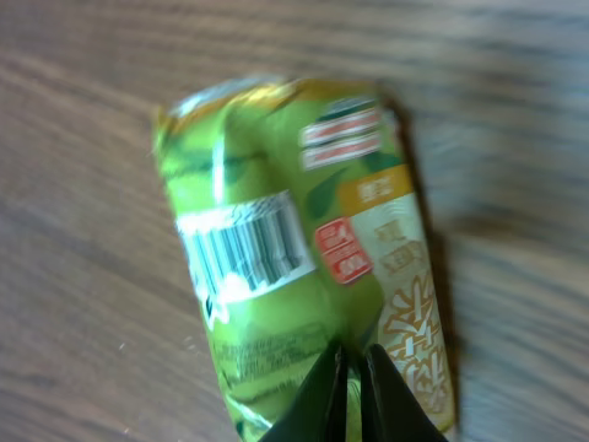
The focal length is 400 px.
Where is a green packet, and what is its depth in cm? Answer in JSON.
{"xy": [276, 149], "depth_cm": 9.1}
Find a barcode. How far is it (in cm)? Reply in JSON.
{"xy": [247, 252], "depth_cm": 9.0}
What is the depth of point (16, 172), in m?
0.19
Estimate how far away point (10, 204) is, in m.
0.20
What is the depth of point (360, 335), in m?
0.10
